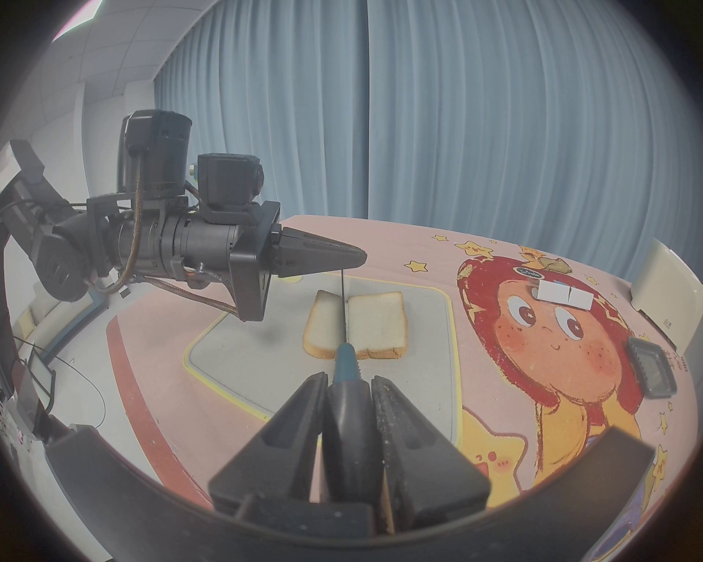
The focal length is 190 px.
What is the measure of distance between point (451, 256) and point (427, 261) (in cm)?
5.7

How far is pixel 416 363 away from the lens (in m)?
0.148

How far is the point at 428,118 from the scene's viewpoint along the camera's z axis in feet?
2.011

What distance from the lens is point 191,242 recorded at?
3.76 inches

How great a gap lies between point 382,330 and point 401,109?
92.9cm

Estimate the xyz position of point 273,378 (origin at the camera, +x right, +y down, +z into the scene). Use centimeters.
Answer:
(-6.3, 7.8, 13.6)

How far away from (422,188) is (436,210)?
126 mm

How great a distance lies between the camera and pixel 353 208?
95.4 centimetres

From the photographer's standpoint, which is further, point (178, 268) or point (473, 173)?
point (473, 173)

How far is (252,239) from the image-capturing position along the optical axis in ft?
0.318

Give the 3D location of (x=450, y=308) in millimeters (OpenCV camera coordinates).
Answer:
(112, 32, 203)

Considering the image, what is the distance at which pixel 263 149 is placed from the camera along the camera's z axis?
40.19 inches

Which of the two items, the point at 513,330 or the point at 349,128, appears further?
the point at 349,128

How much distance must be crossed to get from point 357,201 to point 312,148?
0.409m

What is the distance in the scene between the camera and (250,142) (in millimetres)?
1021

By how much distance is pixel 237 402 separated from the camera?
11.7cm

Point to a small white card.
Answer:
(563, 293)
